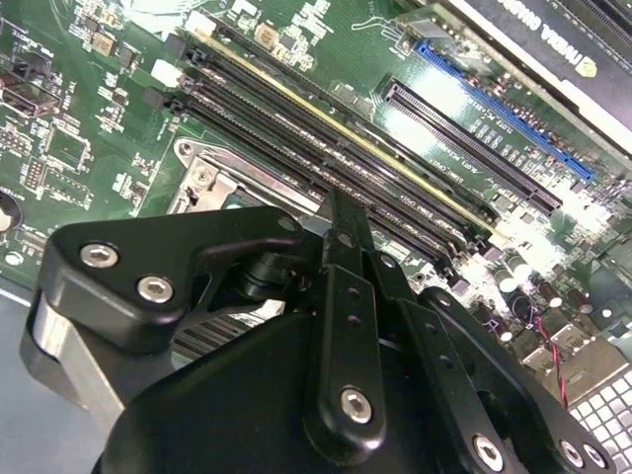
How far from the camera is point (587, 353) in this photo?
0.190 metres

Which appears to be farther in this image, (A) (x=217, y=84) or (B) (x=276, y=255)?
(A) (x=217, y=84)

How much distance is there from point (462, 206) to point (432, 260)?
0.095ft

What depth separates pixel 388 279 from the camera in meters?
0.119

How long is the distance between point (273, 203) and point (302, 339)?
0.333 ft

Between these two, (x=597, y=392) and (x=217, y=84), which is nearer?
(x=217, y=84)

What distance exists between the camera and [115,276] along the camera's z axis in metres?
0.071

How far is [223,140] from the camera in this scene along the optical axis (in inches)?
6.69

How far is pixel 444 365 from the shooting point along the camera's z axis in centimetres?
8.4

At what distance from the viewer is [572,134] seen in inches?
4.03

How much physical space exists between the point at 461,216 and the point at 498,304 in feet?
0.192

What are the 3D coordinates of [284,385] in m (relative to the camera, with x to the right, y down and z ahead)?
(-0.005, 0.028, 0.071)

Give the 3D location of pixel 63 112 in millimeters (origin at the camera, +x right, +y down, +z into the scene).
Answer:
(-108, -53, 167)

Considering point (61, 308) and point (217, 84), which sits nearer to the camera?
point (61, 308)

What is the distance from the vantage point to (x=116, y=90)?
161mm

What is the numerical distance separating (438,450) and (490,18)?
0.287 ft

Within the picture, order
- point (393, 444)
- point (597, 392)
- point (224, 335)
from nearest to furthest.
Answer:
point (393, 444) < point (597, 392) < point (224, 335)

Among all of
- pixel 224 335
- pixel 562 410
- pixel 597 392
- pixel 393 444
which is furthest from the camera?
pixel 224 335

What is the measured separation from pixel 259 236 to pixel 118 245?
36 millimetres

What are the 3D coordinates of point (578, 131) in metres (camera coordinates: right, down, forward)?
(0.064, -0.025, 0.094)

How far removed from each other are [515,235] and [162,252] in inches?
6.46

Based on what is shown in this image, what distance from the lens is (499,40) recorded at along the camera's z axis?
8.5 cm

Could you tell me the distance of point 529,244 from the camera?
0.186 meters
